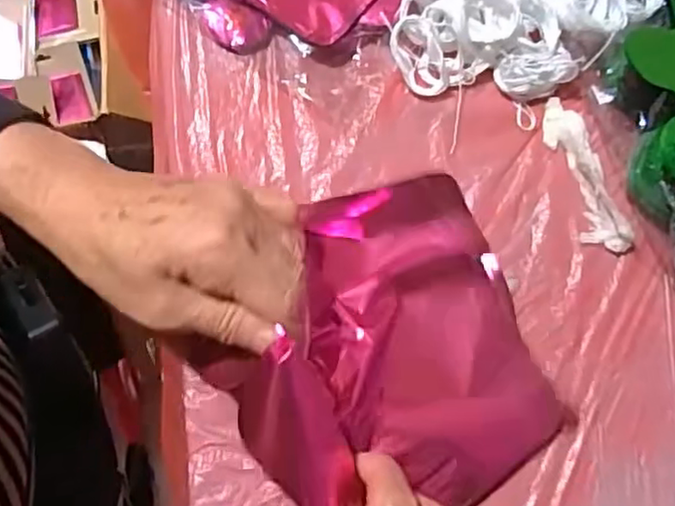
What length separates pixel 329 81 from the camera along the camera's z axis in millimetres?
408

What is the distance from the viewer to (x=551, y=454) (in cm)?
40.4

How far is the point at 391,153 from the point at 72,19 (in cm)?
67.7

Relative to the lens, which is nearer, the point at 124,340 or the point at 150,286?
the point at 150,286

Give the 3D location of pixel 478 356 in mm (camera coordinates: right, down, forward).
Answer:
(80, 56, 389)

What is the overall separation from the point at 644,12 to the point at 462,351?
0.255 meters

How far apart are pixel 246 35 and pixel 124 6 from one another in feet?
1.108

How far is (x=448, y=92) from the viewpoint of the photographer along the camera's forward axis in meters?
0.418

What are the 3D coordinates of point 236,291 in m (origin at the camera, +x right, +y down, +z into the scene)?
(-0.046, 0.015, 0.292)

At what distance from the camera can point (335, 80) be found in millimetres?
407

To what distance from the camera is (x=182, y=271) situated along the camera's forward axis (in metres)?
0.287

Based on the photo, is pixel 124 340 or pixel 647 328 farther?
pixel 124 340

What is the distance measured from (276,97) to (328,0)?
7.3 centimetres

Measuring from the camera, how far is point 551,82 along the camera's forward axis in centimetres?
42.1

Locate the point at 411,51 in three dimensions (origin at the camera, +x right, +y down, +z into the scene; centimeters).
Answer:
(4.8, -13.5, 41.0)

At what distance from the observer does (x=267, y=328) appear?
30.5cm

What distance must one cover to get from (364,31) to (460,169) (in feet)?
0.360

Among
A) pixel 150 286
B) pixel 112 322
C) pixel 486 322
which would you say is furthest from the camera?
pixel 112 322

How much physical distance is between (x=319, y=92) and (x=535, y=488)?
0.267 meters

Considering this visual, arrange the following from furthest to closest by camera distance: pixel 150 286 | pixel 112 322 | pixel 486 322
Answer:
pixel 112 322, pixel 486 322, pixel 150 286

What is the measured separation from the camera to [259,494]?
37.7 cm

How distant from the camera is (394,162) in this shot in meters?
0.408

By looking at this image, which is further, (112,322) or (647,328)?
(112,322)
